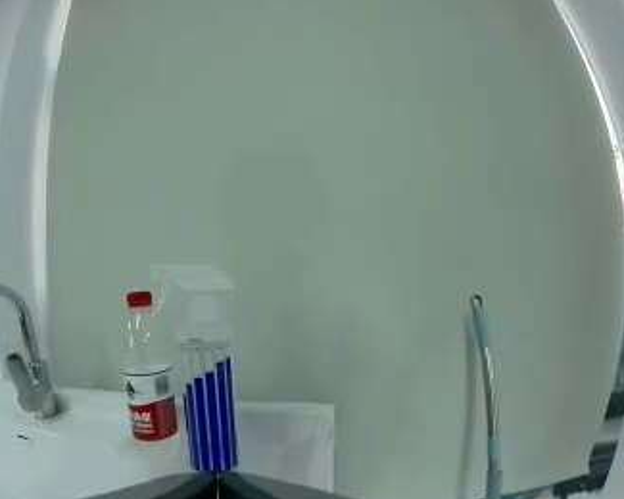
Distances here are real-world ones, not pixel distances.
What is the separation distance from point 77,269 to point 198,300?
58.6cm

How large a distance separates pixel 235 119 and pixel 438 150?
1.391ft

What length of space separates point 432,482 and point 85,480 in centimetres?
68.5

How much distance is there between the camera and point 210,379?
0.25 metres

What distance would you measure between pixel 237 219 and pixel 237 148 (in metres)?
0.16

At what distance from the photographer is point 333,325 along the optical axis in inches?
22.34

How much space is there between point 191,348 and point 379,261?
418 millimetres

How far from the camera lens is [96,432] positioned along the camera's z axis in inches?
11.33

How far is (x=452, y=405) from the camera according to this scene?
0.54 metres

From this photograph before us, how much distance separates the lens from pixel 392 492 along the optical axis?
0.51m

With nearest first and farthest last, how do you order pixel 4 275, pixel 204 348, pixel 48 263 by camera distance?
pixel 204 348 → pixel 4 275 → pixel 48 263

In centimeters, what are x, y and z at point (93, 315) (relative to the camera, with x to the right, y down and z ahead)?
(-54.6, 14.5, 57.9)

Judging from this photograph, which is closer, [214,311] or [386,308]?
[214,311]

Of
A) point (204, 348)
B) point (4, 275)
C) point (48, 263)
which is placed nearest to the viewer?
point (204, 348)

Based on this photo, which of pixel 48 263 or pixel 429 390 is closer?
pixel 429 390

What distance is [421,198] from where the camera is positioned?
60.0 centimetres

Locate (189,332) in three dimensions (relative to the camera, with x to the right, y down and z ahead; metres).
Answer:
(-0.121, 0.082, 0.264)

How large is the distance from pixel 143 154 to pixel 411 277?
2.166 ft

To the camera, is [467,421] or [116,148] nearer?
[467,421]

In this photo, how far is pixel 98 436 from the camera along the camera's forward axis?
280 millimetres

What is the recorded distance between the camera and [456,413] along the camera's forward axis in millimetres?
541

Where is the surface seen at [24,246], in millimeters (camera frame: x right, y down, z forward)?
(-769, -62, 556)

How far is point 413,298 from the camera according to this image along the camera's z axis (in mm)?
573
